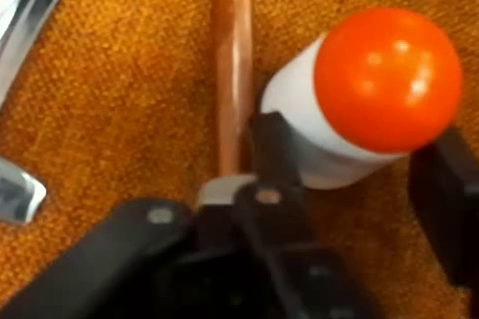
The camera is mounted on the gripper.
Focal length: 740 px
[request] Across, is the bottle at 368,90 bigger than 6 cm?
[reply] no
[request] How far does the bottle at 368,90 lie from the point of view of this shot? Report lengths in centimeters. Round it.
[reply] The depth is 14 cm.
